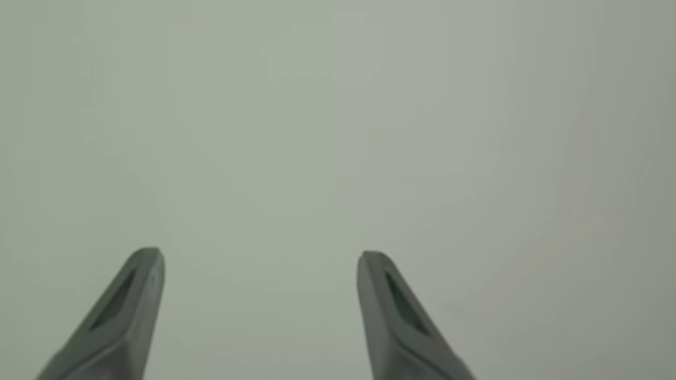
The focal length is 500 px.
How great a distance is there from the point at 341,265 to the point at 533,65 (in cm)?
32.1

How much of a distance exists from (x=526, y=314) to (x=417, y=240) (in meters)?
0.161

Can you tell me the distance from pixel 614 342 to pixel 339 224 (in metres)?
0.362

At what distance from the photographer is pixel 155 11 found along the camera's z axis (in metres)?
0.610

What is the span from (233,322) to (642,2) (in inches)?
23.92

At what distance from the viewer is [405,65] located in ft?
2.003

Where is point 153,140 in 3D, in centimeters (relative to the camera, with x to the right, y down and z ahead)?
(-24.3, -6.5, 62.0)

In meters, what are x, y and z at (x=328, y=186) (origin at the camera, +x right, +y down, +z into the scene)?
(-0.015, -0.004, 0.621)

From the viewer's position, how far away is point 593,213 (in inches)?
24.27

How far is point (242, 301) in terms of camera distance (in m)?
0.631

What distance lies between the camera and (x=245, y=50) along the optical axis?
612mm

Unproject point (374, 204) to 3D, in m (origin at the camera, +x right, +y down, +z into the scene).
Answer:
(0.041, 0.019, 0.622)

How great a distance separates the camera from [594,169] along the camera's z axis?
2.011 ft

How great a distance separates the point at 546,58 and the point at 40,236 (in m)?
0.681

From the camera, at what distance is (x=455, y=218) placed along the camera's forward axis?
0.620 meters

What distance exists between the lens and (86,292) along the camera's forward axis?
2.075 feet

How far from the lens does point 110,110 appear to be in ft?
2.031

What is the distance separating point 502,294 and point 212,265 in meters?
0.367
